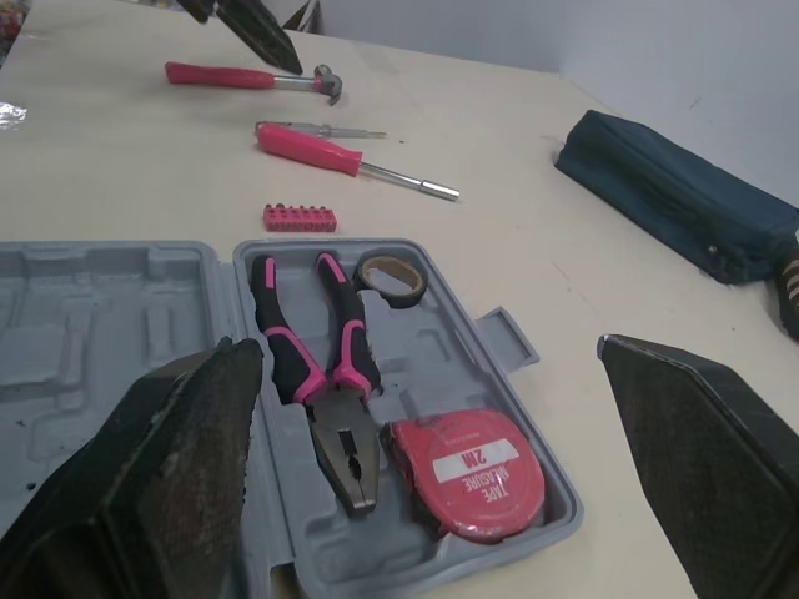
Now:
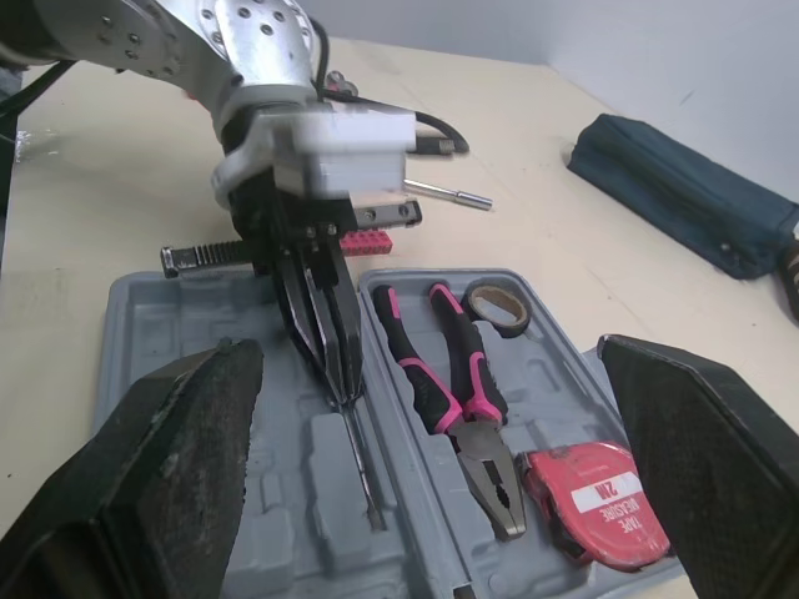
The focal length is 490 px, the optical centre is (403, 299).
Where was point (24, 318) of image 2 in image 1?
out of view
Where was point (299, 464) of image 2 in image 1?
hidden
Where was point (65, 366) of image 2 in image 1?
out of view
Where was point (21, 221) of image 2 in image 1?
out of view
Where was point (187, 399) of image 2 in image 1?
on the gripper
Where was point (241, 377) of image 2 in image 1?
on the gripper
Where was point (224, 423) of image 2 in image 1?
on the gripper
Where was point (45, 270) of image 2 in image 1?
out of view
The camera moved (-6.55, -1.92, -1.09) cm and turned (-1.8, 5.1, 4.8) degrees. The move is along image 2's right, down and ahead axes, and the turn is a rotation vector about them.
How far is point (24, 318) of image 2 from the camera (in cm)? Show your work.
In image 1: out of view, so can't triangulate
Estimated depth ≈ 22.8 cm
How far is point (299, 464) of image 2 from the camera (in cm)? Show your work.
In image 1: hidden, so can't triangulate
Estimated depth ≈ 19.9 cm
